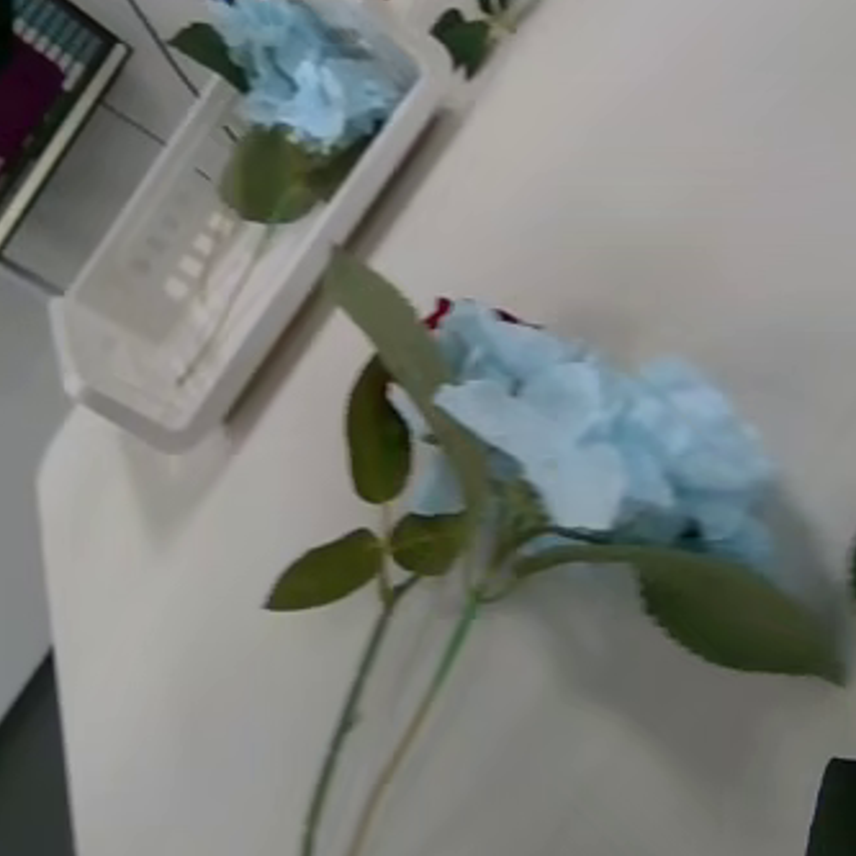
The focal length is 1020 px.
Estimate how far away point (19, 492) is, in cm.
260.4
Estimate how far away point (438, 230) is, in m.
0.672
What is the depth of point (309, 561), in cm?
46.6
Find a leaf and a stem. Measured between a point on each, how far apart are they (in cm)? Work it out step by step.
Leaf: pixel (327, 574), depth: about 46.4 cm
Stem: pixel (435, 687), depth: about 42.2 cm
Gap in the image plane: about 5.8 cm
Depth gap = 46.4 - 42.2 = 4.2 cm
Distance = sqrt(gap in the image plane^2 + depth gap^2) = sqrt(5.8^2 + 4.2^2) = 7.2 cm
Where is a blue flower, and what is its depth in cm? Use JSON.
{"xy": [294, 70], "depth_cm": 81.2}
